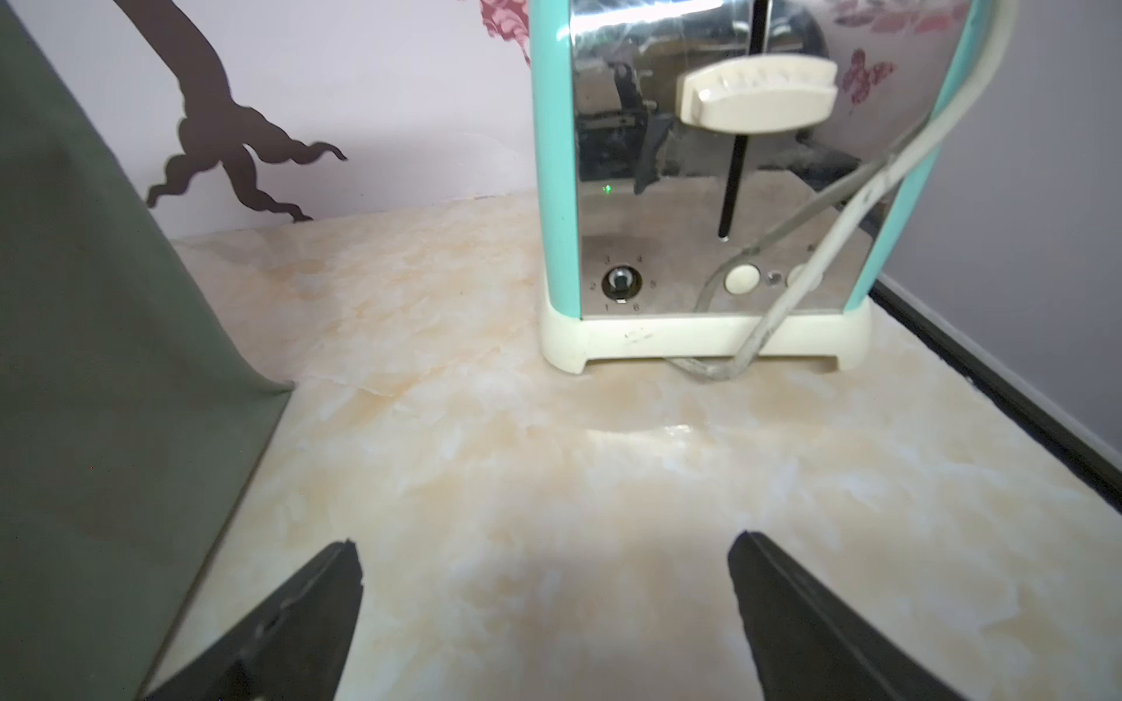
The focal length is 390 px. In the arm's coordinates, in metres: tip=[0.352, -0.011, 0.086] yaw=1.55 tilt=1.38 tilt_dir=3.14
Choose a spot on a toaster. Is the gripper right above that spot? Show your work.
Toaster: at (742, 129)
Where the gripper would land: (568, 665)
Error right in the picture ≈ 0.072 m
Error up in the picture ≈ 0.103 m
Picture right, in the arm's axes = (cos(yaw), sin(yaw)) = (cos(1.55), sin(1.55)) = (0.021, 1.000)
Picture up, in the arm's axes = (-sin(yaw), cos(yaw)) = (-1.000, 0.021)
Move = error right × picture right + error up × picture up = 0.072 × (0.021, 1.000) + 0.103 × (-1.000, 0.021) = (-0.101, 0.074) m
New position = tip + move = (0.352, -0.011) + (-0.101, 0.074) = (0.251, 0.063) m
Distance to move = √((-0.101)² + 0.074²) = 0.125 m
Lined up (within 0.02 m)? 0.125 ≥ 0.02, so no
